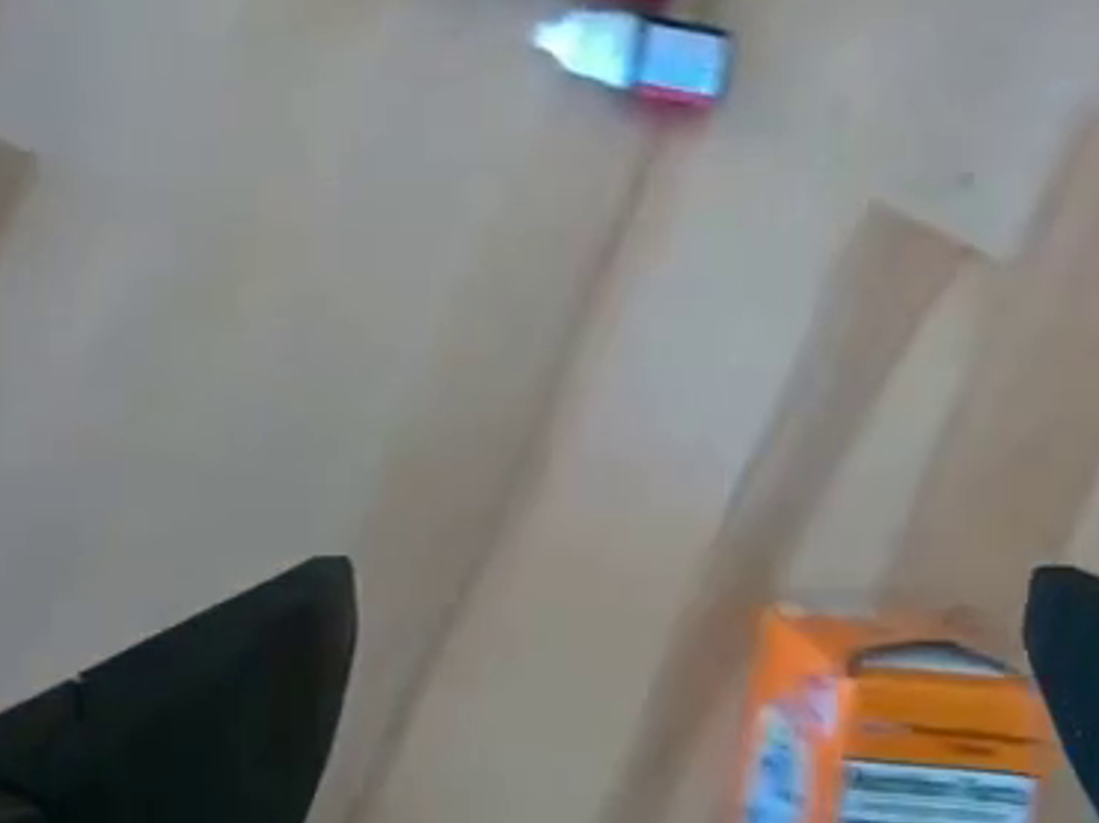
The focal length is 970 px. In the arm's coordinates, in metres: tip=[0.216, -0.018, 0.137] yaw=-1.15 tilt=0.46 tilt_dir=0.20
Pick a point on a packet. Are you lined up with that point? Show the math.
Packet: pixel (883, 779)
Going straight down, the gripper lands at: (593, 563)
Gap right in the image ≈ 0.046 m
Gap up in the image ≈ -0.037 m
Image right, in the arm's axes = (cos(yaw), sin(yaw)) = (cos(-1.15), sin(-1.15)) = (0.408, -0.913)
Image up, in the arm's axes = (-sin(yaw), cos(yaw)) = (0.913, 0.408)
Move = gap right * image right + gap up * image up = 0.046 * (0.408, -0.913) + (-0.037) * (0.913, 0.408) = (-0.015, -0.057) m
Goal = tip + move = (0.216, -0.018) + (-0.015, -0.057) = (0.201, -0.075) m
Length of the move = sqrt((-0.015)^2 + (-0.057)^2) = 0.059 m
Lined up (within 0.02 m)? 0.059 >= 0.02, so no
